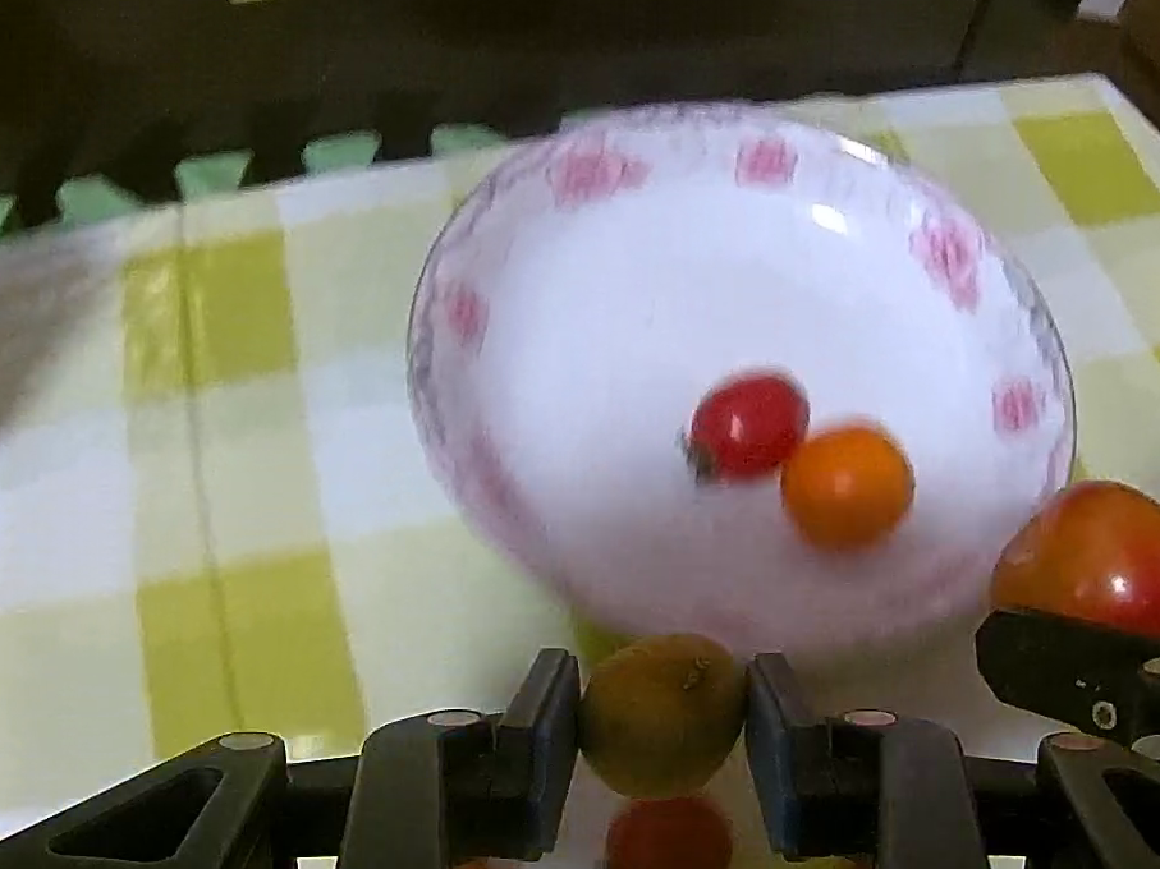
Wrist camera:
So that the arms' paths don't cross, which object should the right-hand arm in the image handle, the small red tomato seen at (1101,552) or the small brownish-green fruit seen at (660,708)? The small red tomato
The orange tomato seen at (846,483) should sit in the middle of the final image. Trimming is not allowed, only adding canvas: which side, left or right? Right
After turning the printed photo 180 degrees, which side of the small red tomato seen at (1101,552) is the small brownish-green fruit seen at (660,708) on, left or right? Right
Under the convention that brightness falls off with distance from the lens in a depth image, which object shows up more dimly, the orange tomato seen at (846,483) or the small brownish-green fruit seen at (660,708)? The orange tomato
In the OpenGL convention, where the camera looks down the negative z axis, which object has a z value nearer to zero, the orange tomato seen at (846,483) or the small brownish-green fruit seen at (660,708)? The small brownish-green fruit
